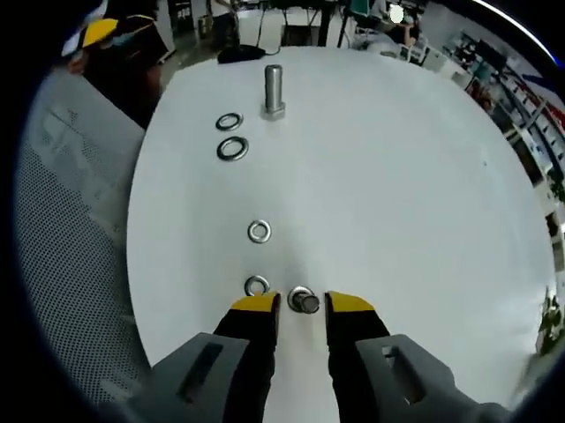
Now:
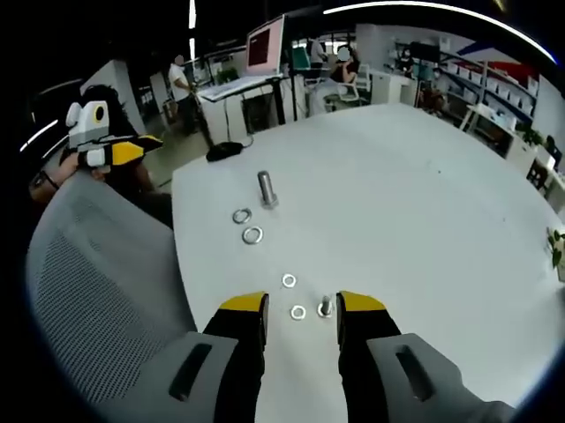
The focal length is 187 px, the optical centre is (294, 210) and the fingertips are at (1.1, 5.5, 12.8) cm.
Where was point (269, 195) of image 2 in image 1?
[275, 100]
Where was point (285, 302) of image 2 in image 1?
[245, 265]
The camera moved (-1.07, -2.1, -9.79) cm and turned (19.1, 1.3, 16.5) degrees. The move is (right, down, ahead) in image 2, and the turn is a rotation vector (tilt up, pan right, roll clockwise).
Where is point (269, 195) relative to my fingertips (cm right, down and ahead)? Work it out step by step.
Same point in image 1: (275, 100)
Lens distortion: too large to triangulate
Estimated depth ≈ 31.6 cm
Right of the camera = (x − centre x) × depth ÷ focal length = (269 − 294) × 31.6 ÷ 187 = -4.2 cm
Down from the camera = (y − centre y) × depth ÷ focal length = (195 − 210) × 31.6 ÷ 187 = -2.5 cm
Offset = (right, down, depth) − fingertips = (-4.2, -2.5, 31.6) − (1.1, 5.5, 12.8) = (-5.3, -8.0, 18.8) cm
Between the fingers? no
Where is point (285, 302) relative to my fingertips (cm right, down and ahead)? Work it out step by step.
Same point in image 1: (245, 265)
Lens distortion: too large to triangulate
Estimated depth ≈ 21.4 cm
Right of the camera ≈ -1.2 cm
Down from the camera ≈ 11.6 cm
Offset = (right, down, depth) − fingertips = (-1.2, 11.6, 21.4) − (1.1, 5.5, 12.8) = (-2.3, 6.1, 8.6) cm
Between the fingers? no
